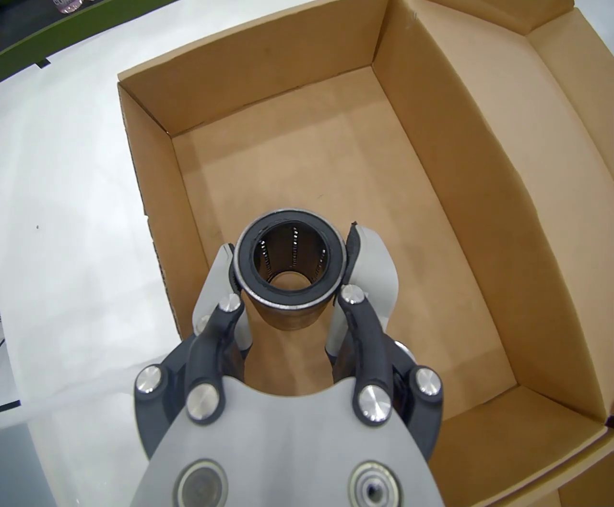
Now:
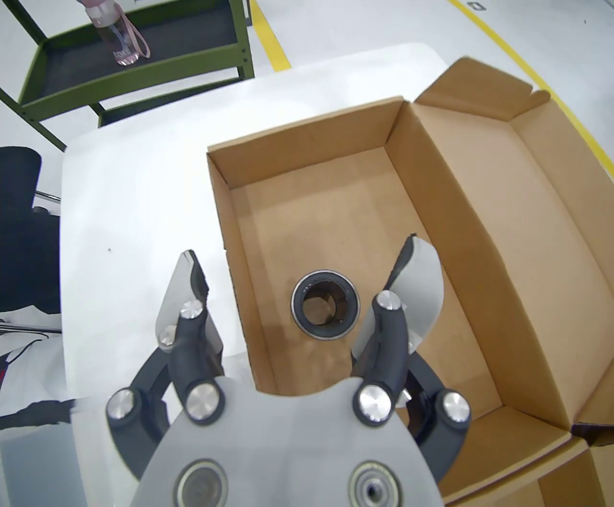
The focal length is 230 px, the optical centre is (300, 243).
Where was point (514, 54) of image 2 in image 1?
out of view
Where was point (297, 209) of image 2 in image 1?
[259, 156]
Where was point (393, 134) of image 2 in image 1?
[381, 45]
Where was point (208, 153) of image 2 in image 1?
[120, 84]
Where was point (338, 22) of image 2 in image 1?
out of view
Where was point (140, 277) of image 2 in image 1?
[75, 257]
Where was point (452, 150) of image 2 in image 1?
[463, 56]
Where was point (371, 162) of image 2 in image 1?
[355, 89]
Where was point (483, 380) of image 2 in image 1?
[495, 355]
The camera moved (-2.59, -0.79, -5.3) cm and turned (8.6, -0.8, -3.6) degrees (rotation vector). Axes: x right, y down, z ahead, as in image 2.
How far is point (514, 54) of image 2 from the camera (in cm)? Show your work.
In image 1: out of view, so can't triangulate
Estimated depth ≈ 125.5 cm
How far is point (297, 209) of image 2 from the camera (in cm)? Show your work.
In image 1: (259, 156)
Lens distortion: small
Without the rotation = (259, 156) rotated by (-8.6, 0.8, 3.6) degrees = (268, 192)
Parallax in x = 268 − 297 = -29 px
Pixels from centre = 268 − 300 = -32 px
Depth = (focal length × move right − pixels from centre × move ahead) / parallax = (230 × (-2.59) − (-32) × (-5.3)) / (-29) = (-595.7 − 169.6) / (-29) = -765.3 / (-29) = 26.4 cm
